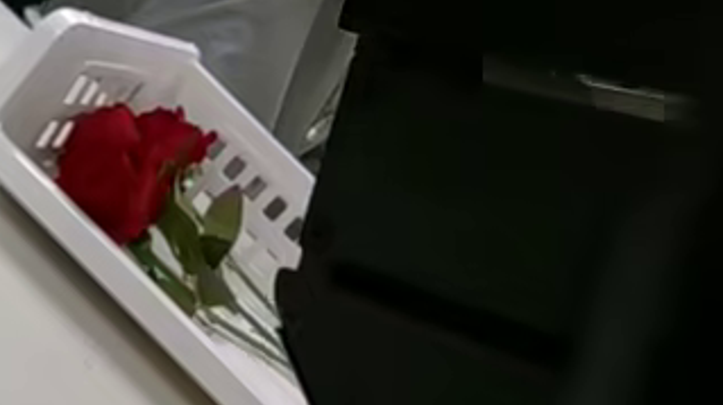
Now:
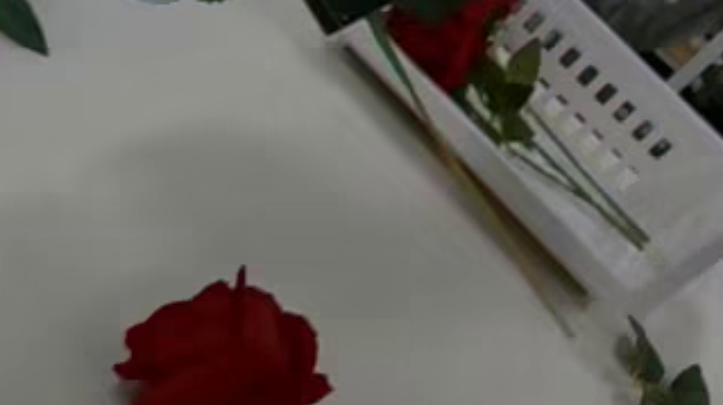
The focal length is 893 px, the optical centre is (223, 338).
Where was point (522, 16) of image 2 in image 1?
[221, 161]
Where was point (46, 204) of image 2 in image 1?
out of view
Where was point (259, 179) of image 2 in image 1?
out of view
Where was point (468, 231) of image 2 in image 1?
out of view
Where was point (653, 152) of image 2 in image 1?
hidden
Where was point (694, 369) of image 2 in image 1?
out of view
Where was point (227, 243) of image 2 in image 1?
out of view
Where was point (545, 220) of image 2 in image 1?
out of view
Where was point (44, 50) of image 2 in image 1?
out of view
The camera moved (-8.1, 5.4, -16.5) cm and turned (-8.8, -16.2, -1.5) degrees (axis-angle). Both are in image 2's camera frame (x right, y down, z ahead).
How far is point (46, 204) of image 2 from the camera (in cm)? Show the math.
In image 1: out of view, so can't triangulate
Depth by eye: about 42.4 cm
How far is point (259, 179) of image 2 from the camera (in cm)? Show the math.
In image 1: out of view, so can't triangulate
Depth by eye: about 54.7 cm
